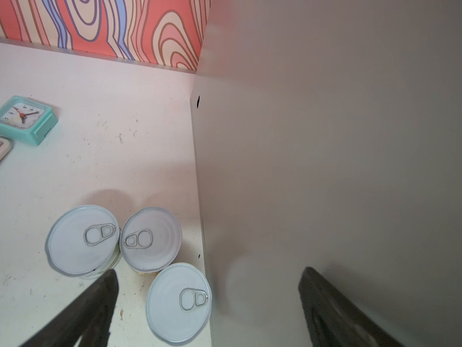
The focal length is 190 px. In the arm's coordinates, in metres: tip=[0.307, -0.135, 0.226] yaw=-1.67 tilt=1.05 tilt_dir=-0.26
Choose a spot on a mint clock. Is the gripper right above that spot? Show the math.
Mint clock: at (22, 118)
Spot straight below the gripper: (168, 293)
Offset right in the picture ≈ -0.246 m
Offset up in the picture ≈ 0.222 m
Picture right, in the arm's axes = (cos(yaw), sin(yaw)) = (cos(-1.67), sin(-1.67)) = (-0.099, -0.995)
Picture up, in the arm's axes = (-sin(yaw), cos(yaw)) = (0.995, -0.099)
Move = offset right * picture right + offset up * picture up = -0.246 * (-0.099, -0.995) + 0.222 * (0.995, -0.099) = (0.245, 0.223) m
New position = tip + move = (0.307, -0.135) + (0.245, 0.223) = (0.552, 0.088) m
Length of the move = sqrt(0.245^2 + 0.223^2) = 0.331 m
Lined up (within 0.02 m)? 0.331 >= 0.02, so no
